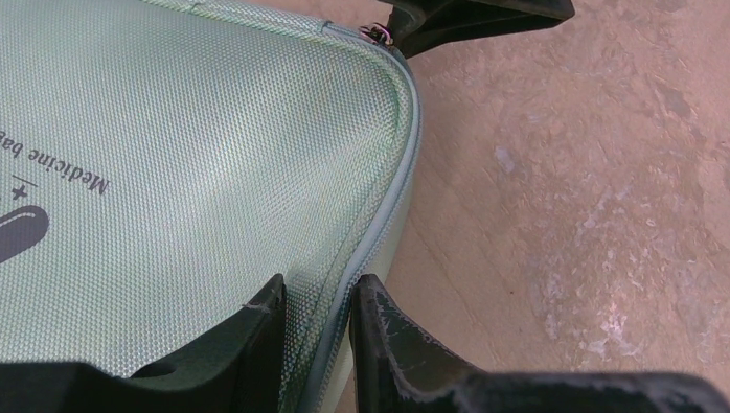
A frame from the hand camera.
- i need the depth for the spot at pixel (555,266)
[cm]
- Approx. 22.2 centimetres
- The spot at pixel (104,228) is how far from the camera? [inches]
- Approx. 6.1 inches
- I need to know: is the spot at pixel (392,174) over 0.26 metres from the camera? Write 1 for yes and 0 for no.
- 0
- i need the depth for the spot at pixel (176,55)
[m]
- Approx. 0.174 metres
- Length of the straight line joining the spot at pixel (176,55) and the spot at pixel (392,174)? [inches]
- Approx. 3.9 inches
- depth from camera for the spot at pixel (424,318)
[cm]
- Approx. 21.8 centimetres
